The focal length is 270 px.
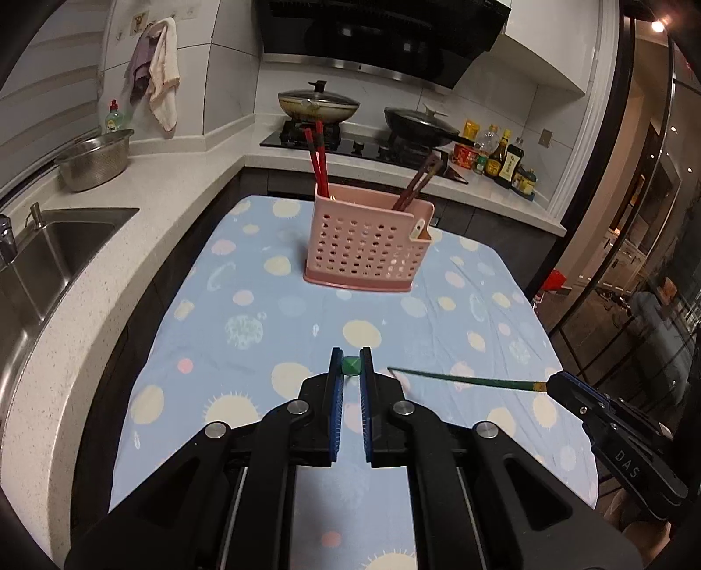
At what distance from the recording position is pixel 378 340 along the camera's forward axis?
1.199ft

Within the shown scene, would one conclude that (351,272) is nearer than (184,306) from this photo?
No

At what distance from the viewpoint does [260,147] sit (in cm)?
75.7

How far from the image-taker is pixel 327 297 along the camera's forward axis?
40.7cm

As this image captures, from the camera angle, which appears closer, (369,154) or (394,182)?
(394,182)

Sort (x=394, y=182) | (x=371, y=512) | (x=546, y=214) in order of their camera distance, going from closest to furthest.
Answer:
(x=371, y=512)
(x=394, y=182)
(x=546, y=214)

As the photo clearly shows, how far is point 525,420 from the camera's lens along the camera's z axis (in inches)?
11.66

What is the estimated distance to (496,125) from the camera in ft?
3.707

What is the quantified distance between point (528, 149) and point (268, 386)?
1610 millimetres

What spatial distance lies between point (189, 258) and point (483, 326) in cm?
56.8

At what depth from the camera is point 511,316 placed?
468mm

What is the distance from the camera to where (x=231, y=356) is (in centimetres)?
29.3

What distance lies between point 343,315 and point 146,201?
0.453m

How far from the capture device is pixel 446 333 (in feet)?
1.315

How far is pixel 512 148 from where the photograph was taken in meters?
0.973

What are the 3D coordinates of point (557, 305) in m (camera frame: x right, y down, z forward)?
(1.875, 0.190, 1.925)

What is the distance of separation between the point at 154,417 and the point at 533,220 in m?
1.227

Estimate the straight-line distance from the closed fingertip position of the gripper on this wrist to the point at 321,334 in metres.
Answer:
0.229

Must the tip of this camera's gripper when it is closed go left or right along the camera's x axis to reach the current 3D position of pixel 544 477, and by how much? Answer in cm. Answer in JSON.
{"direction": "right", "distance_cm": 4.7}

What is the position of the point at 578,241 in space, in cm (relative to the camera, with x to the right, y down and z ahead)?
(191.7, -36.3, 164.8)

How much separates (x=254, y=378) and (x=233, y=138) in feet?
2.956

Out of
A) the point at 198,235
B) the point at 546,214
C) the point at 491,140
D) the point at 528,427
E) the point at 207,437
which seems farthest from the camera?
the point at 491,140

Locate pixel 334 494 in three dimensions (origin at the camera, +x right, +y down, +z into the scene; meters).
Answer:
(-0.016, 0.205, 0.204)

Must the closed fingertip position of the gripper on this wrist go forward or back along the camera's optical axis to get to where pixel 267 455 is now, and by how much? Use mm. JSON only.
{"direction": "back", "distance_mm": 80}

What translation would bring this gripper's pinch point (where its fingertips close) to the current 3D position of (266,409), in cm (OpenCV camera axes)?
(-9.1, 10.0, 12.8)

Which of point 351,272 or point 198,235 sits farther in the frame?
point 198,235

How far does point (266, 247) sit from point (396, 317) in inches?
9.99
